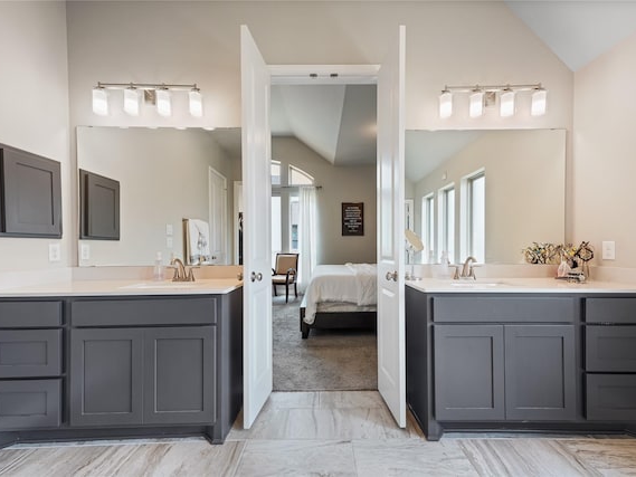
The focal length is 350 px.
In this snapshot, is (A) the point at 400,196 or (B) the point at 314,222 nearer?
(A) the point at 400,196

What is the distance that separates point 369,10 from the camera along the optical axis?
252 centimetres

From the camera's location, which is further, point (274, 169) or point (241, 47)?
point (274, 169)

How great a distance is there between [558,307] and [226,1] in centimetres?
294

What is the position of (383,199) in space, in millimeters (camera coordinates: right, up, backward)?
(450, 266, -2380)

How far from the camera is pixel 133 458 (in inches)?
73.2

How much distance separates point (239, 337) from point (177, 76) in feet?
6.21

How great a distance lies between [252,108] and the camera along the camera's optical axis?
208 cm

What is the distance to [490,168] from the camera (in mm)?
2671

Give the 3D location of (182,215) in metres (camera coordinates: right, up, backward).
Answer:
(-1.01, 0.18, -2.65)

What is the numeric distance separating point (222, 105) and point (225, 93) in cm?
9

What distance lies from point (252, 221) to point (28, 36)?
5.90 ft

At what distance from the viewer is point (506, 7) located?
2.48m

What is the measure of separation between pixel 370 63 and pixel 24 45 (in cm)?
219

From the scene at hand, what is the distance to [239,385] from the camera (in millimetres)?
2271

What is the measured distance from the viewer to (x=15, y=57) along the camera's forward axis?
210 centimetres

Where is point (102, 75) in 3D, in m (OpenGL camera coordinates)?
(-1.53, 1.16, -2.53)

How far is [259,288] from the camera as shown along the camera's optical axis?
2.29m

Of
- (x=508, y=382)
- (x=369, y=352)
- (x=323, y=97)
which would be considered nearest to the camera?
(x=508, y=382)

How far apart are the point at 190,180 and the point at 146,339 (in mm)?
1249

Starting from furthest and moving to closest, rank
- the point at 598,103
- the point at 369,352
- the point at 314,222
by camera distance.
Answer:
the point at 314,222, the point at 369,352, the point at 598,103

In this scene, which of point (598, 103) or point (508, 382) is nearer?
point (508, 382)

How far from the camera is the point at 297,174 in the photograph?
7546 millimetres
